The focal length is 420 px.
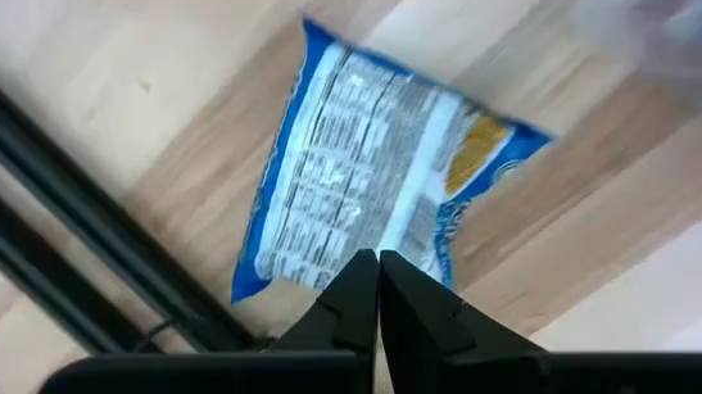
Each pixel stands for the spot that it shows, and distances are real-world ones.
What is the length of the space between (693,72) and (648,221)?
77 millimetres

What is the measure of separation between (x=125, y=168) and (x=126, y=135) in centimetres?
2.0

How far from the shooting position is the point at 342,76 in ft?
0.636

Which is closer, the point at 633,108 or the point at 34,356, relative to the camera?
the point at 633,108

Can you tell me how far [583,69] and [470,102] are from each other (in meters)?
0.057

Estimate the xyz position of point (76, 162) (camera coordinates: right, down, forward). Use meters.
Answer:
(-0.163, -0.020, 0.238)

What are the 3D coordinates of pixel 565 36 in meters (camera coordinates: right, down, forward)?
(0.106, -0.080, 0.208)

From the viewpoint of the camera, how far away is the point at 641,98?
211mm

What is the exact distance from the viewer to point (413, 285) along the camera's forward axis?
8.2 cm

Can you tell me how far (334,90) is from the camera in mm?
195

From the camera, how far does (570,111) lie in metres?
0.215

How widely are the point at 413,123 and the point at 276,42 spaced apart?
86 mm

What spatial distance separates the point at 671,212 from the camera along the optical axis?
224 mm

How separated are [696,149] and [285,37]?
8.60 inches

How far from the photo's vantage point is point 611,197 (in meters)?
0.223

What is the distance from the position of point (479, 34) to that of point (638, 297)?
0.171m

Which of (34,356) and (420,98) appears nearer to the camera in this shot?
(420,98)

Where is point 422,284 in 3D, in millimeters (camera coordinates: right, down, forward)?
(14, 17, 83)

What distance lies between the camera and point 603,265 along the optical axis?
0.233 metres

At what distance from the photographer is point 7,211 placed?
0.805ft
